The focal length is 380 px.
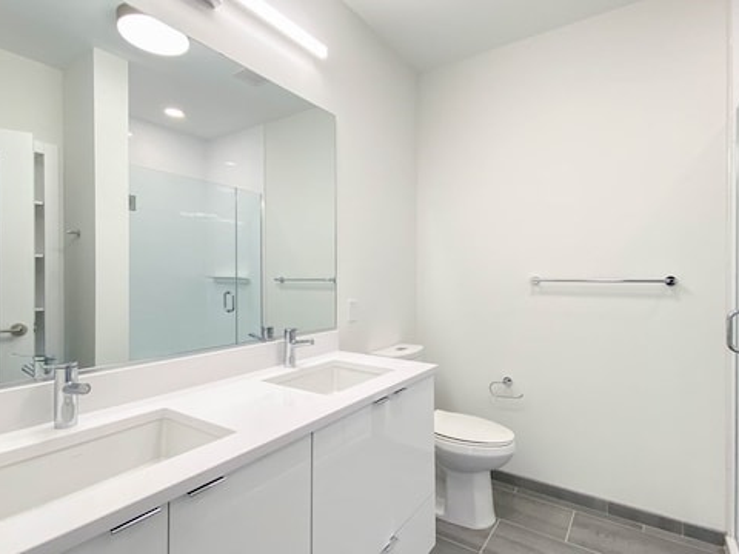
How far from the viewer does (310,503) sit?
3.27 feet

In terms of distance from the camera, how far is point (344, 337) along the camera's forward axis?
6.55 ft

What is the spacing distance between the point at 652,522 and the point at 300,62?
111 inches

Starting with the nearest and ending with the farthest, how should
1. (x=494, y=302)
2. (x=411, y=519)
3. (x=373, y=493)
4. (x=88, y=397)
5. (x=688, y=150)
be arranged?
1. (x=88, y=397)
2. (x=373, y=493)
3. (x=411, y=519)
4. (x=688, y=150)
5. (x=494, y=302)

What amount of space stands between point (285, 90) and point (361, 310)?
3.79 feet

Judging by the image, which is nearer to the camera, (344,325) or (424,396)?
(424,396)

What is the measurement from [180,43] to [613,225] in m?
2.12

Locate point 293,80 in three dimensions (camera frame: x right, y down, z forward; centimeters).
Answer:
(-35, -90, 172)

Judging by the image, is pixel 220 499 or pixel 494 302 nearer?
pixel 220 499

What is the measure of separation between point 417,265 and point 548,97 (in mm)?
1258

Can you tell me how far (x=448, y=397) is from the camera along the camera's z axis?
2505 millimetres

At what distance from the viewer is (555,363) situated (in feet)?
7.06

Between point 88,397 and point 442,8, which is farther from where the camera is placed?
point 442,8

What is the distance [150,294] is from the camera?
1.26 m

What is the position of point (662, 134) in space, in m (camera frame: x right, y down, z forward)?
(1.44, -0.70, 1.88)

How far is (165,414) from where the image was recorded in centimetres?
108

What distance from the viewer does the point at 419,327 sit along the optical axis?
104 inches

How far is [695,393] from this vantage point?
5.94ft

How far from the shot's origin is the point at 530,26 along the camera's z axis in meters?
2.13

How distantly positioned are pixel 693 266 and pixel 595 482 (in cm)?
122

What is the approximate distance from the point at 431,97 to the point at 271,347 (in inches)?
78.7

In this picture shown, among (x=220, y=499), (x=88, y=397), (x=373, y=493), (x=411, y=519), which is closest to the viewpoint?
(x=220, y=499)

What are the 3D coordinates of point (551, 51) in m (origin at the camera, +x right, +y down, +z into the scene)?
(1.03, -1.28, 2.16)
